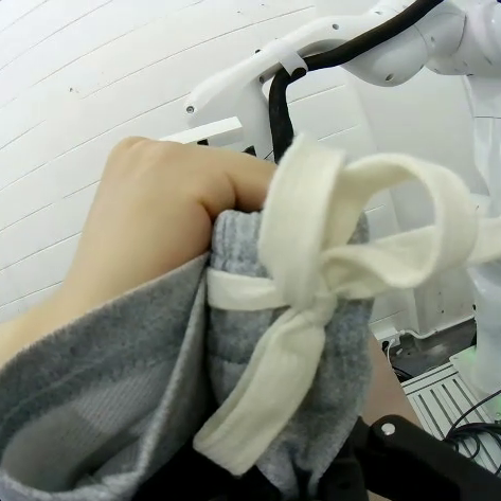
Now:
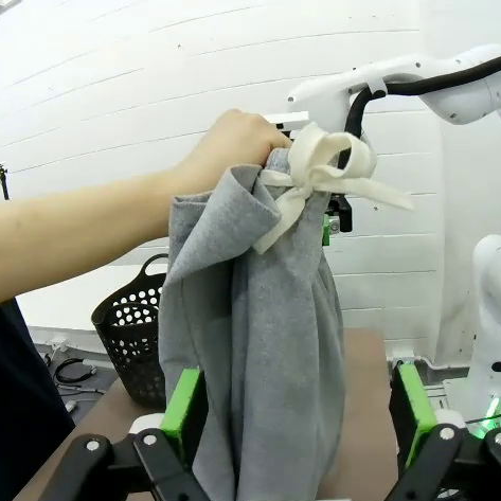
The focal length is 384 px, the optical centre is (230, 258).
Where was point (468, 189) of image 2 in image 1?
[403, 151]
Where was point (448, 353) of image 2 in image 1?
[431, 317]
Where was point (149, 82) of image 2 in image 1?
[50, 135]
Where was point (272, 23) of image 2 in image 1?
[160, 40]
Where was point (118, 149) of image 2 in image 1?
[36, 215]
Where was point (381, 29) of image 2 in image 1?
[273, 15]
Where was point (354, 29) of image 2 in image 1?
[245, 23]
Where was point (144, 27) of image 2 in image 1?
[31, 79]
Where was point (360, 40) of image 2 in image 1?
[254, 33]
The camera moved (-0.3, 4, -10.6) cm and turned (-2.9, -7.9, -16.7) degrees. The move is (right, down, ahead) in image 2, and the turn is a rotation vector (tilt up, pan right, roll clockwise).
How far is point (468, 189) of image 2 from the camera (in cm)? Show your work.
Match in image 1: (403, 151)
Lens distortion: too large to triangulate
Depth by eye ≈ 146.1 cm
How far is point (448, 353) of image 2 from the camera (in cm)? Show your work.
Match in image 1: (431, 317)
Lens distortion: too large to triangulate
Depth by eye ≈ 174.1 cm
